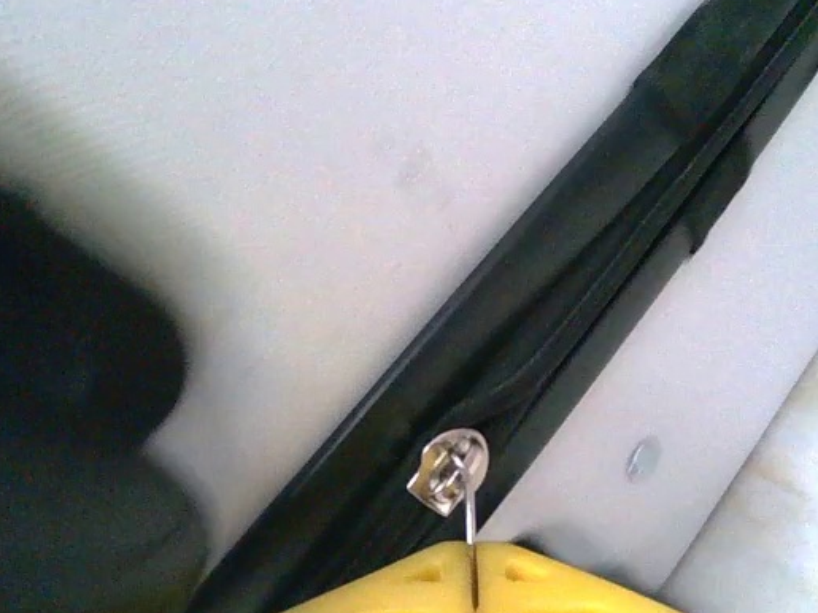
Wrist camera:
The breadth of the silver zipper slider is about 1.3 centimetres.
